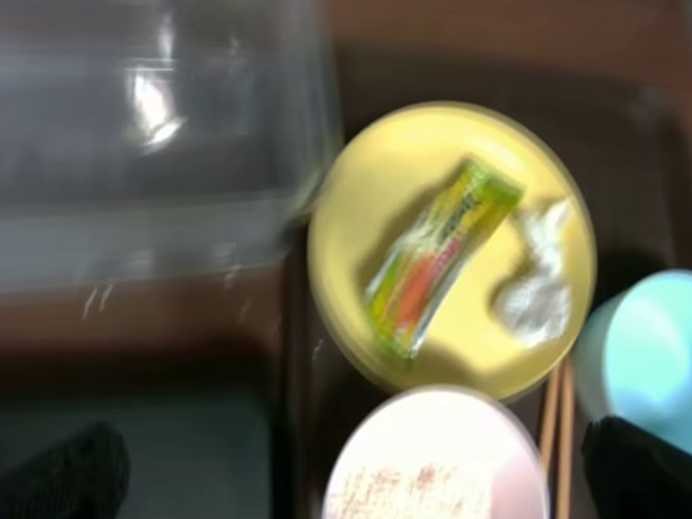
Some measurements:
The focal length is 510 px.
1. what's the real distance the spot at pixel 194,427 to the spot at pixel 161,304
70mm
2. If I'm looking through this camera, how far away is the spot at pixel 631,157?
379mm
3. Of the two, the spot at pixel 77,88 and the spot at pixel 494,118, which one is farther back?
the spot at pixel 494,118
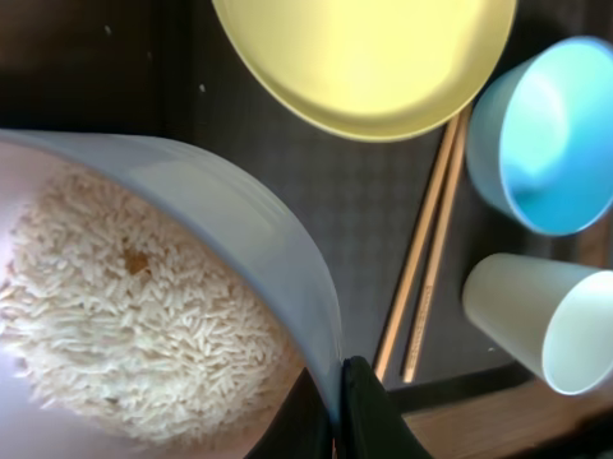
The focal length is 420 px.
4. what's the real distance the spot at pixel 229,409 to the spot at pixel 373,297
161mm
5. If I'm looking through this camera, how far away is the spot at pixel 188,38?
211mm
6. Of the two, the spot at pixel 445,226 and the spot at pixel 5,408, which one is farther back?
the spot at pixel 445,226
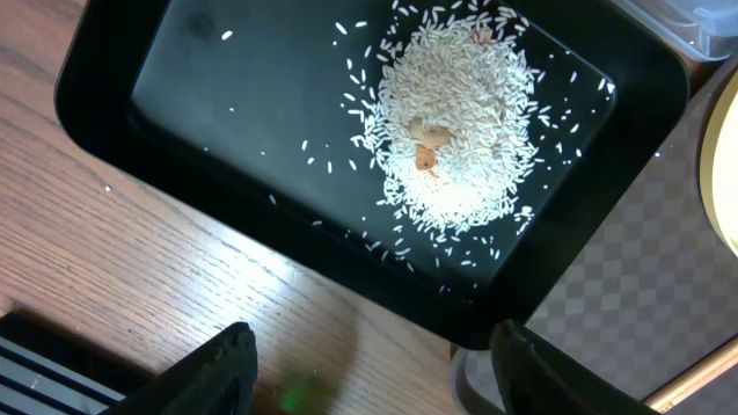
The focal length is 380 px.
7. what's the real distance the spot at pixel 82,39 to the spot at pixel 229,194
99mm
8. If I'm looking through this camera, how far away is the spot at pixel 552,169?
230mm
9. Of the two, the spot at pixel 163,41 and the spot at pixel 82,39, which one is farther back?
the spot at pixel 163,41
